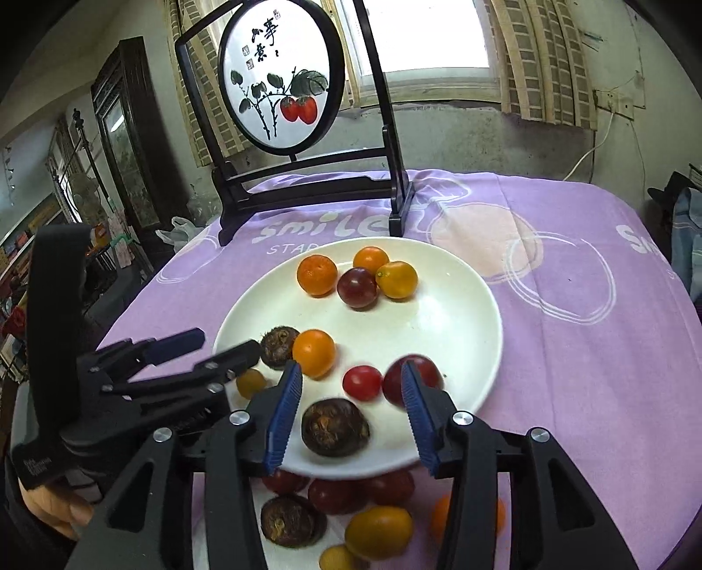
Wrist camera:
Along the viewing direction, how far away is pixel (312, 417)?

about 166 millimetres

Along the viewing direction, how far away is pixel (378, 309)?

about 264 millimetres

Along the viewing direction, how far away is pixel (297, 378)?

about 108 millimetres

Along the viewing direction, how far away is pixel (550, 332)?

about 191 millimetres

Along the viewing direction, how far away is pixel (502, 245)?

about 282 millimetres

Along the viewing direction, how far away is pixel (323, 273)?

about 280 millimetres

